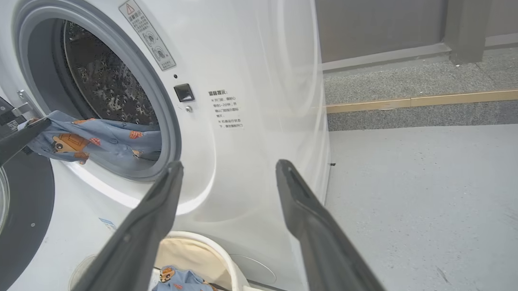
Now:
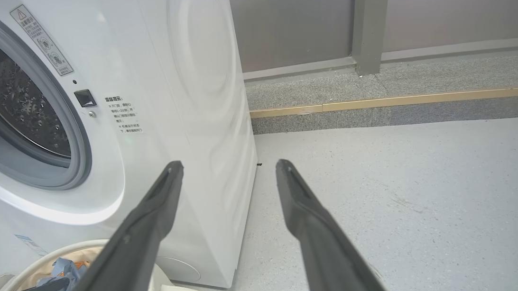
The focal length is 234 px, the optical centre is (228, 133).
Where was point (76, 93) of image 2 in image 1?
[176, 88]
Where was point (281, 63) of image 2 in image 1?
[356, 53]
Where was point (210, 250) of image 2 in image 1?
[295, 255]
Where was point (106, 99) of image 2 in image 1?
[210, 93]
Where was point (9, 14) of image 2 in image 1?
[117, 9]
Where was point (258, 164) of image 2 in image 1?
[332, 164]
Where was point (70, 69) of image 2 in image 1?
[173, 64]
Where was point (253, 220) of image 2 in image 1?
hidden
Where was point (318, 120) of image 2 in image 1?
[403, 116]
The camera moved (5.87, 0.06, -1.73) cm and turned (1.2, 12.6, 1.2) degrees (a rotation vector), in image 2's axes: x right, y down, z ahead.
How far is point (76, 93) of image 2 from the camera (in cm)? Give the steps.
Same point in image 1: (176, 88)
Lens distortion: small
With the camera's turn undone = (176, 88) rotated by (-1.2, -12.6, -1.2) degrees = (118, 92)
Parallax in x = 118 − 76 = 42 px
Pixels from centre = 118 − 228 = -110 px
Depth = (focal length × move right − pixels from centre × move ahead) ÷ parallax = (234 × 5.87 − (-110) × (-1.73)) ÷ 42 = (1373.58 − 190.3) ÷ 42 = 1183.28 ÷ 42 = 28.2 cm
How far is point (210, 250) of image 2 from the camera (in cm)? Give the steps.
Same point in image 1: (295, 255)
Lens distortion: small
With the camera's turn undone = (295, 255) rotated by (-1.2, -12.6, -1.2) degrees = (245, 256)
Parallax in x = 245 − 210 = 35 px
Pixels from centre = 245 − 228 = 17 px
Depth = (focal length × move right − pixels from centre × move ahead) ÷ parallax = (234 × 5.87 − 17 × (-1.73)) ÷ 35 = (1373.58 − (-29.41)) ÷ 35 = 1402.99 ÷ 35 = 40.1 cm
